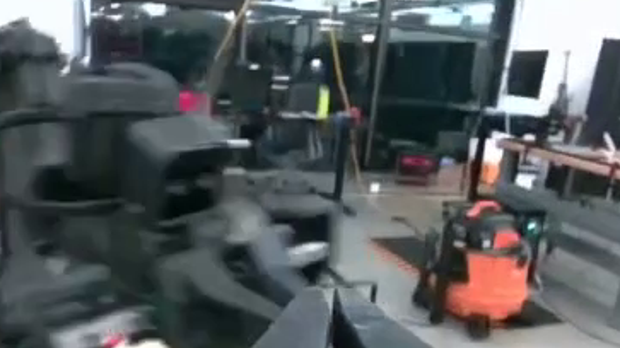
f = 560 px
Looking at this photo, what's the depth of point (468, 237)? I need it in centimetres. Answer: ~285.7 centimetres
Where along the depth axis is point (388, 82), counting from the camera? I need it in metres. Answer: ~5.462 metres
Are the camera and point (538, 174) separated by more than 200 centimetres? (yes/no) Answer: yes
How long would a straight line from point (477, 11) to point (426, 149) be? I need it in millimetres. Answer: ~1385 millimetres
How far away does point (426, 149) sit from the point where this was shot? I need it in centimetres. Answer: ~559.7 centimetres
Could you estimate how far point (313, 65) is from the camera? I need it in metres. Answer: ~5.179 metres
